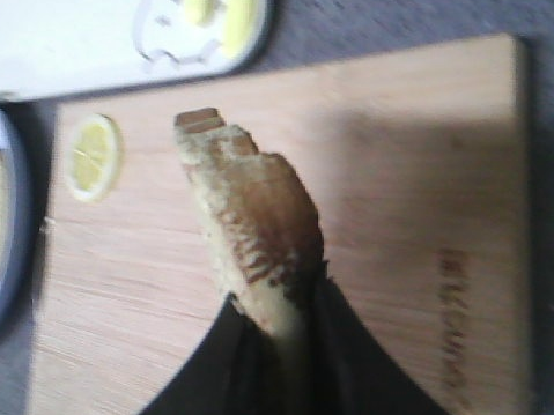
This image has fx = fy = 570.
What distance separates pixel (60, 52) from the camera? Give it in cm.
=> Its depth is about 46.1 cm.
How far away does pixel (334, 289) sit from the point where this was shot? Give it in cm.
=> Roughly 11.2 cm.
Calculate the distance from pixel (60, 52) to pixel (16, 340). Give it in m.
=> It comes to 0.233 m.
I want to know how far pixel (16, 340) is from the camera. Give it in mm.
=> Pixel (16, 340) sits about 458 mm away.
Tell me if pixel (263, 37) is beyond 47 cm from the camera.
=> No
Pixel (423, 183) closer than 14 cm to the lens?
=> No
